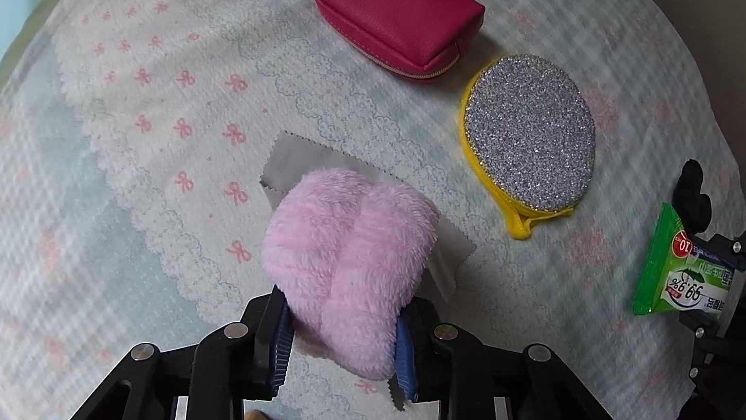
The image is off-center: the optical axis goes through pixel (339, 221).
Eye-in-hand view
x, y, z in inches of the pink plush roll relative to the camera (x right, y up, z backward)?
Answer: (0.1, -0.6, -3.6)
